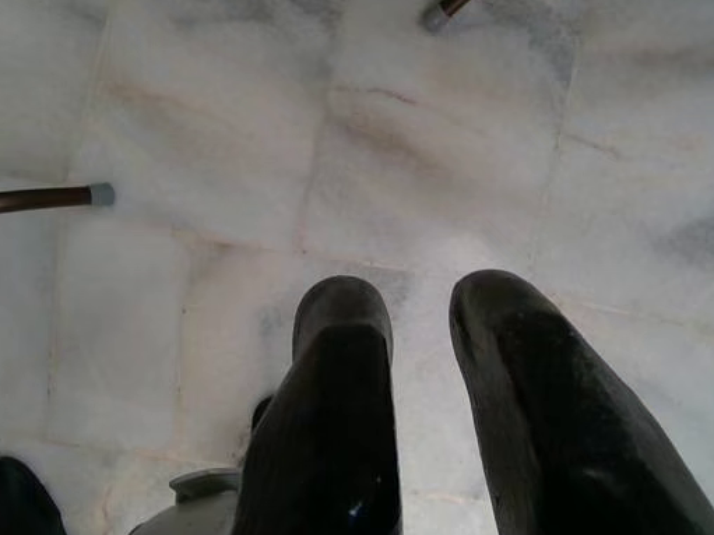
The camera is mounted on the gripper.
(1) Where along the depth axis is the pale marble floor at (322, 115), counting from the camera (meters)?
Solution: 0.651 m
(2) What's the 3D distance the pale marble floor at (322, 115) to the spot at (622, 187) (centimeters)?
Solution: 36.1 cm
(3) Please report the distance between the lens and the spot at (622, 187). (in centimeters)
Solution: 66.8 cm
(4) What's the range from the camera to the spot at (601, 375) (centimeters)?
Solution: 6.6 cm
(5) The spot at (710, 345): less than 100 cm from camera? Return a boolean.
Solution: true
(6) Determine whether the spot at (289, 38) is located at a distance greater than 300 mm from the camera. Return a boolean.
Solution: true
